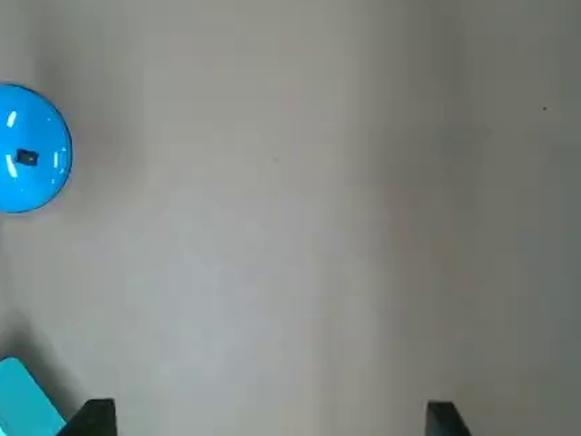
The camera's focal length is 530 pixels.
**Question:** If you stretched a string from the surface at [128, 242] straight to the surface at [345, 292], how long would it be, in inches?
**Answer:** Roughly 10.1 in in a straight line.

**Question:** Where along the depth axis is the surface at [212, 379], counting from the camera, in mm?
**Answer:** 618 mm, roughly.

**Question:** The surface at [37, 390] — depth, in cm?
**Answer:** The depth is 61.7 cm.

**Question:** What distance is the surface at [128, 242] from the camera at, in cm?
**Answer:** Approximately 60.6 cm.

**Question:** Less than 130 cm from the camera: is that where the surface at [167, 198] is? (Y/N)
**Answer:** Y

